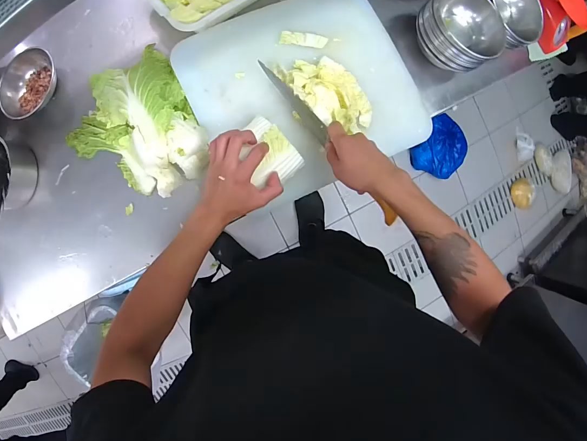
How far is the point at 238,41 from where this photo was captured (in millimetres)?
529

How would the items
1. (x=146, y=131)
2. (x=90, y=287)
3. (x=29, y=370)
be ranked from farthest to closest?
(x=29, y=370)
(x=90, y=287)
(x=146, y=131)

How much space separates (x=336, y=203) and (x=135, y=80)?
104.7 cm

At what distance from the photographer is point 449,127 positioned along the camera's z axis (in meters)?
1.344

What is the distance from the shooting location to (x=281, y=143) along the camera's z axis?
1.630 feet

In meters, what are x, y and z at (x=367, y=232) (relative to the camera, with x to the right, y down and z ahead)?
(0.333, 0.054, 1.487)

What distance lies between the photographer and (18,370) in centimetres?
128.8

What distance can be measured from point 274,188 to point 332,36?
31.0cm

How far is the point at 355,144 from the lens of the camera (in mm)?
458

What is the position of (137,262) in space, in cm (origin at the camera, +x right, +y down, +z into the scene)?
(-28.2, 7.8, 55.9)

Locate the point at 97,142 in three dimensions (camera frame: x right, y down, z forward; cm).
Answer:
(-35.5, -14.4, 52.2)

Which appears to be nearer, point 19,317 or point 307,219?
point 19,317

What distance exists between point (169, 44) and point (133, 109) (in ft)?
0.467

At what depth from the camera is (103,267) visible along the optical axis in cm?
55.1

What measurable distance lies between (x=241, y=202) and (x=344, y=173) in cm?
15.1

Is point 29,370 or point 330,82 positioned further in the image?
point 29,370

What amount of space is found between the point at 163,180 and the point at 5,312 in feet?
1.688

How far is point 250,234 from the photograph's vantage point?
4.442 ft

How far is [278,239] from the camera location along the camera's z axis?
140.7 centimetres

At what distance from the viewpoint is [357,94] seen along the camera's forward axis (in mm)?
549

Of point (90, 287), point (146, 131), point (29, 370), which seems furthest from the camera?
point (29, 370)

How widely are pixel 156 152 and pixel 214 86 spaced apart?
0.150 meters
